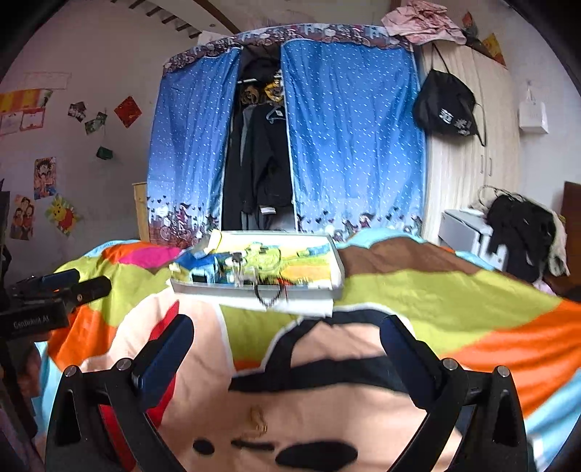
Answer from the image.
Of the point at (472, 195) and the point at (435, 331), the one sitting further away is the point at (472, 195).
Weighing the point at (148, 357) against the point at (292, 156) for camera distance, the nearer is the point at (148, 357).
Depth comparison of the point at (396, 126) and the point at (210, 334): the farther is the point at (396, 126).
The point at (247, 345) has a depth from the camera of 13 inches.
